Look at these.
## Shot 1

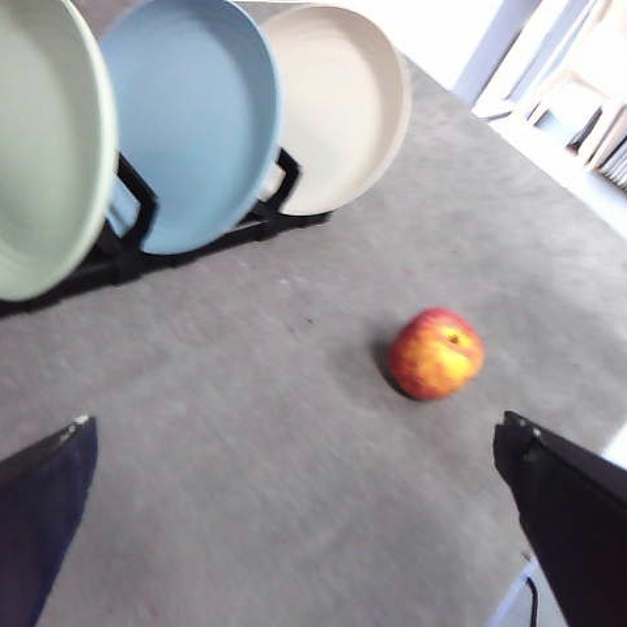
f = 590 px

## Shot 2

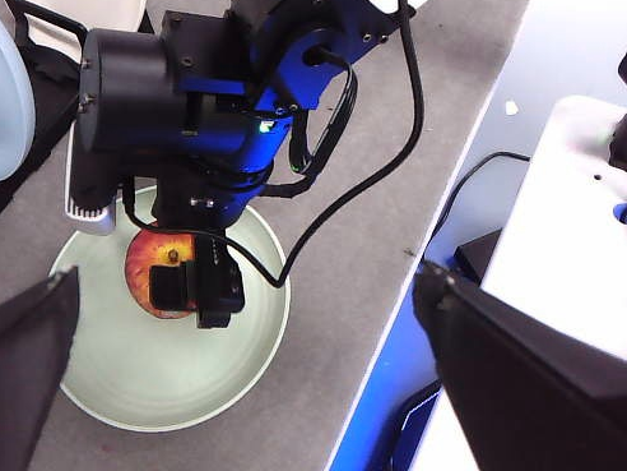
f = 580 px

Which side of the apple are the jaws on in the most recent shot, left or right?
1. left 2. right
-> 2
